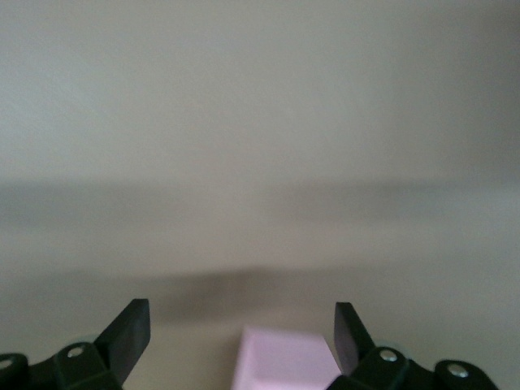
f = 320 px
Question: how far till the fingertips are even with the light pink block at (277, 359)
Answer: about 3.8 cm

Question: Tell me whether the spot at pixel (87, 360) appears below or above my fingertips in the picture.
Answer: below

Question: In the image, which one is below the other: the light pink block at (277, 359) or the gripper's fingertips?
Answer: the light pink block at (277, 359)

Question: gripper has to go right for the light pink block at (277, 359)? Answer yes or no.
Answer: yes

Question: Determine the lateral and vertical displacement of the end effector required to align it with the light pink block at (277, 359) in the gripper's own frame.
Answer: right 2.0 cm, down 4.7 cm

